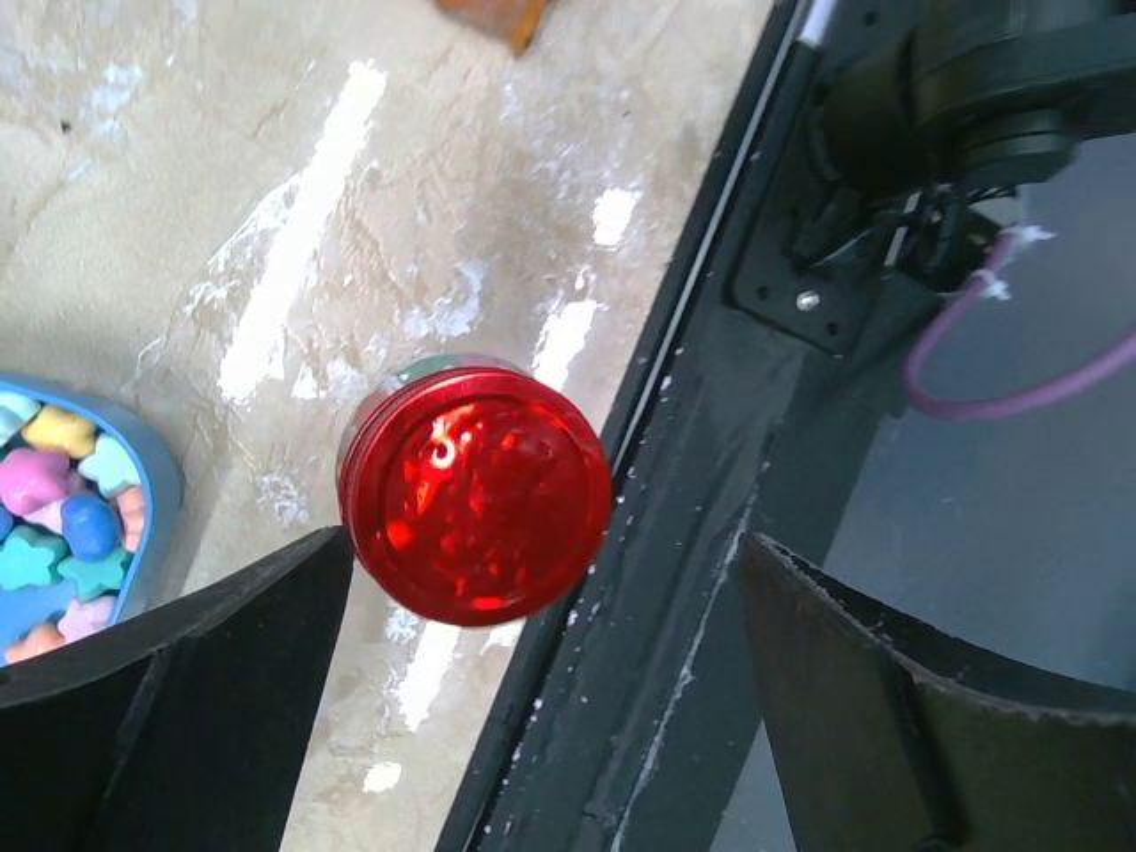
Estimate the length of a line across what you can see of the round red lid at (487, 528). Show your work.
True size ≈ 6.3 cm
Edge pixels: (435, 371), (517, 618)
Apparent size = √((517 - 435)² + (618 - 371)²) = 260 px
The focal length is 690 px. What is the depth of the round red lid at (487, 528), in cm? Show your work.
Depth = focal length · true size / apparent size = 690 · 6.3 / 260 = 16.7 cm
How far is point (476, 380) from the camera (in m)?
0.16
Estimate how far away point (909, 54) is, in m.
0.26
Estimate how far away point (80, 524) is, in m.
0.23
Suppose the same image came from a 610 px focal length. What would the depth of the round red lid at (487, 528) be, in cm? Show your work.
Depth = focal length · true size / apparent size = 610 · 6.3 / 260 = 14.8 cm
